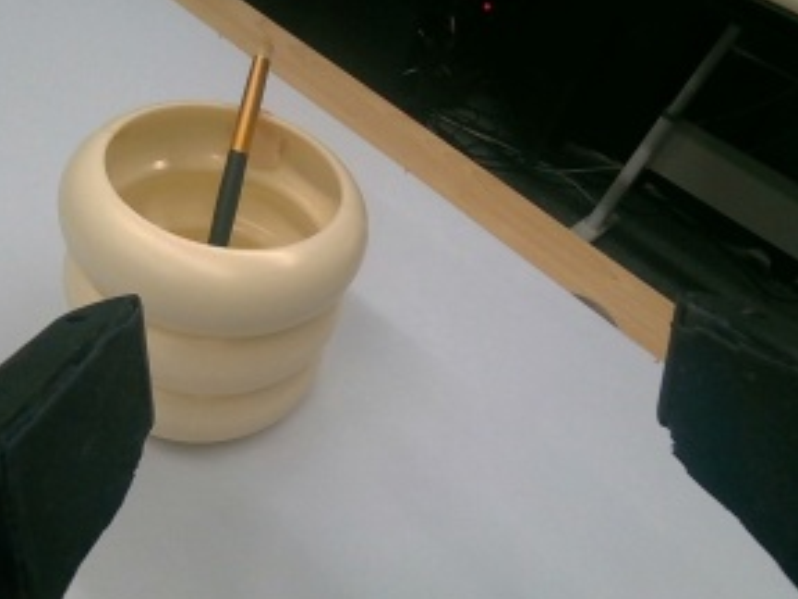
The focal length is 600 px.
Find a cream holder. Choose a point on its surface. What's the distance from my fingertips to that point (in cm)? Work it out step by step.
Where the fingertips would meet: at (401, 318), depth ≈ 11.2 cm
Cream holder: at (242, 303), depth ≈ 18.0 cm
Ahead = object depth - fingertip depth = 18.0 - 11.2 = 6.8 cm
Right of the fingertips ≈ -4.2 cm
Down from the fingertips ≈ 0.0 cm
Straight-line distance = √(ahead² + right² + down²) = √(6.8² + (-4.2)² + 0.0²) = 8.0 cm
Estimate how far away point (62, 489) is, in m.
0.069
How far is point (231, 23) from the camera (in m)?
0.542
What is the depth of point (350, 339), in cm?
30.0
